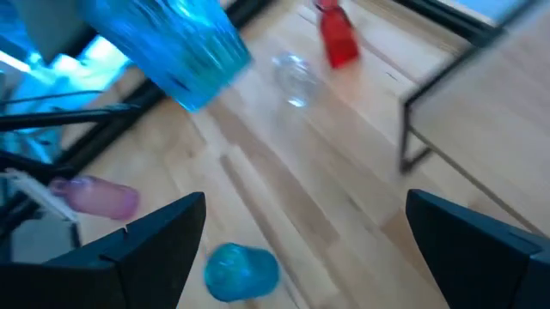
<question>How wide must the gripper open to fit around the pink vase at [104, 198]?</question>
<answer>5.9 centimetres</answer>
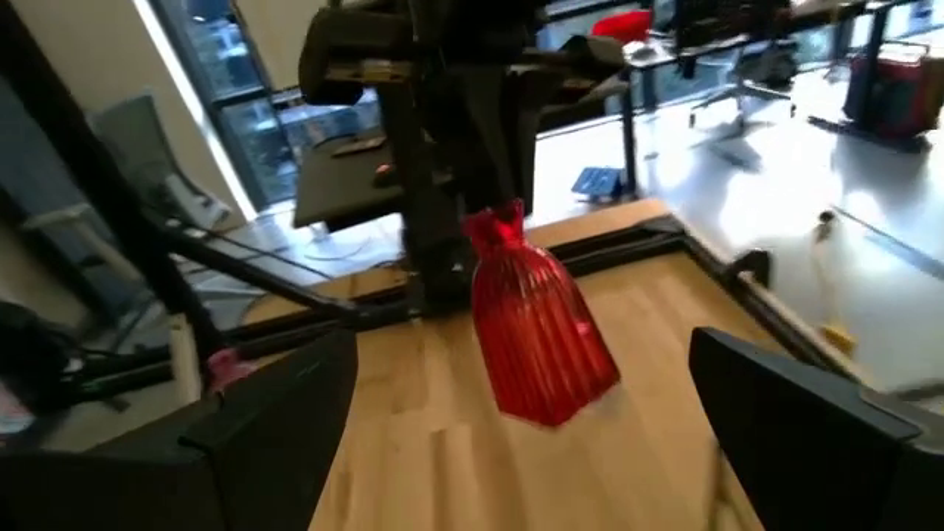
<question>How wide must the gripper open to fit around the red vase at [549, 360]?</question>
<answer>5.7 centimetres</answer>
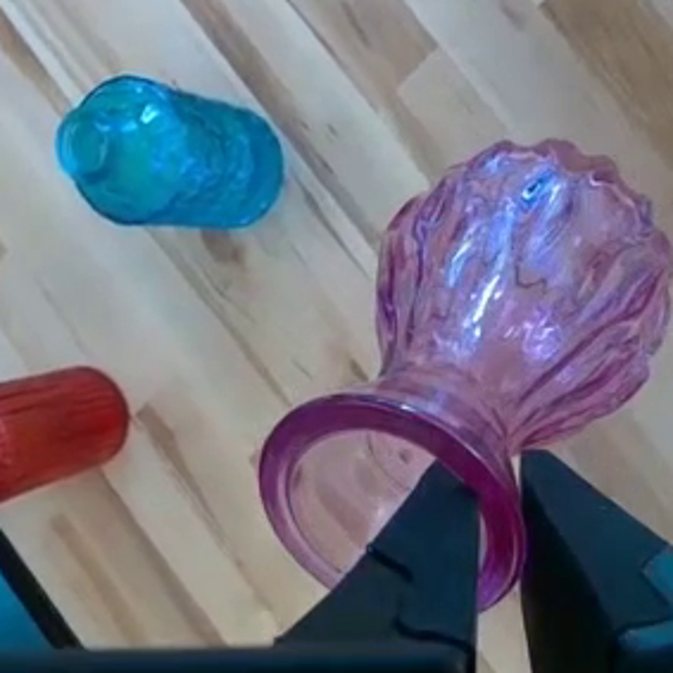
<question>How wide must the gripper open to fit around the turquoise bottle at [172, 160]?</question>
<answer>5.7 centimetres</answer>
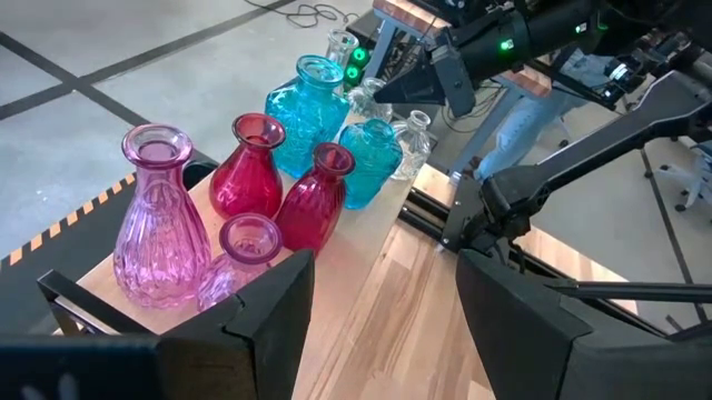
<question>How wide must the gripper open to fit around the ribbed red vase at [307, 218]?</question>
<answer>4.7 centimetres</answer>
